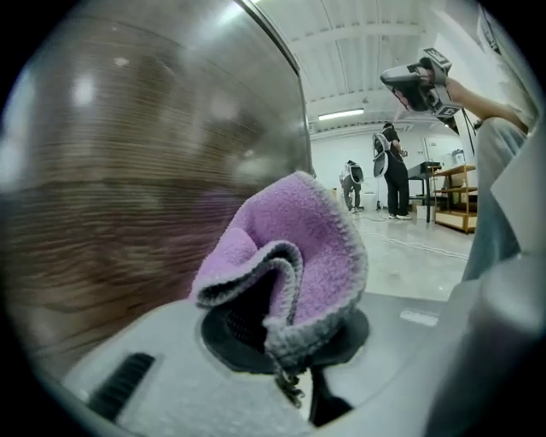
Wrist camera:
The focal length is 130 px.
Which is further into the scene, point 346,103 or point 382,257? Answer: point 346,103
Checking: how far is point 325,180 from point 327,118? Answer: 2.04 m
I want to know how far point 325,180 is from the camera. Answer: 4.32 m
